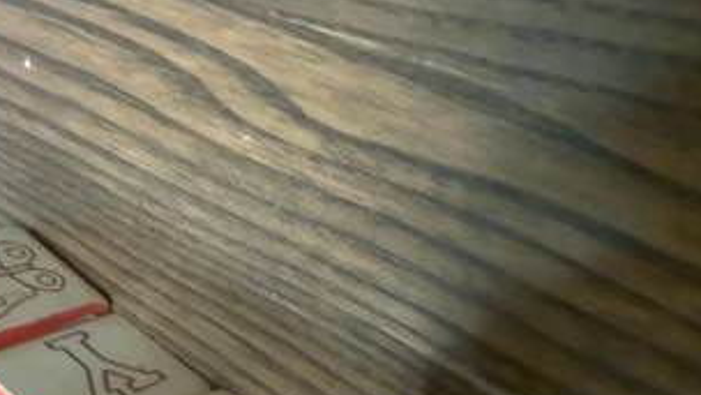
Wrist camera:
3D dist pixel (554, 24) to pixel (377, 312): 5.2 cm
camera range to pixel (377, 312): 11.9 cm
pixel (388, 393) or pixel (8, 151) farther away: pixel (8, 151)
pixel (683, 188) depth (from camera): 9.1 cm
